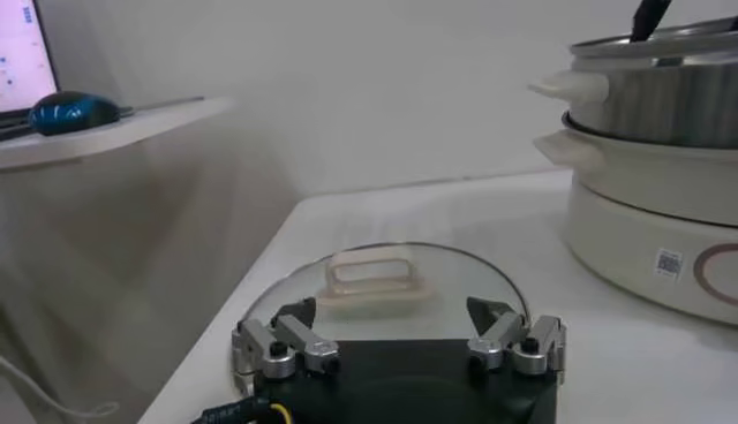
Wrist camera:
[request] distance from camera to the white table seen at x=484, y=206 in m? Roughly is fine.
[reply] 0.58
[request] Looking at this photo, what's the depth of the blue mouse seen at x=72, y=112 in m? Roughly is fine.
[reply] 0.38
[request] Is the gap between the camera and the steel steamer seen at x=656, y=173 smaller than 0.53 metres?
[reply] yep
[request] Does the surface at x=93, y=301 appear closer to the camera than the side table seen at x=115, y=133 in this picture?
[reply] nope
